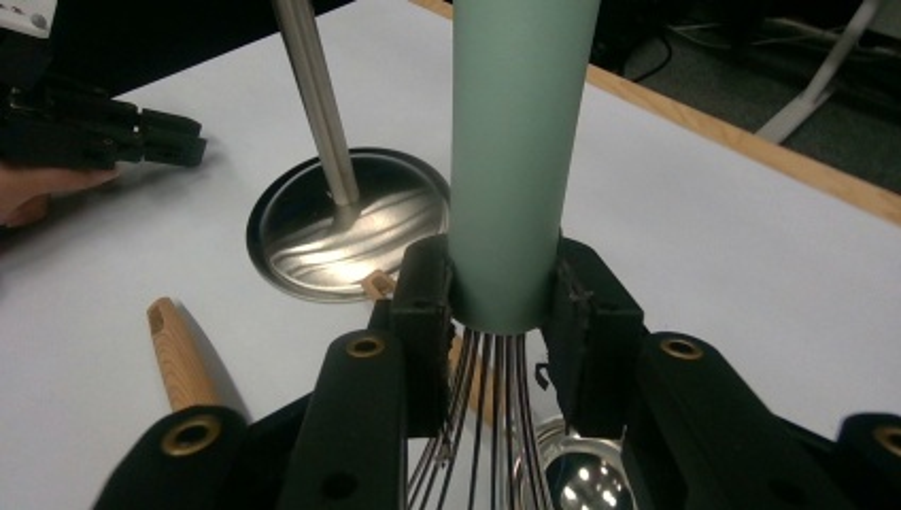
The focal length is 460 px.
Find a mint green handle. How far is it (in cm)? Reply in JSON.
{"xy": [521, 37], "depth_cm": 7.1}
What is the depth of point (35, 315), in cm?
28.8
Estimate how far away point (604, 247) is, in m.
0.31
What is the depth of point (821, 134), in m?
1.34
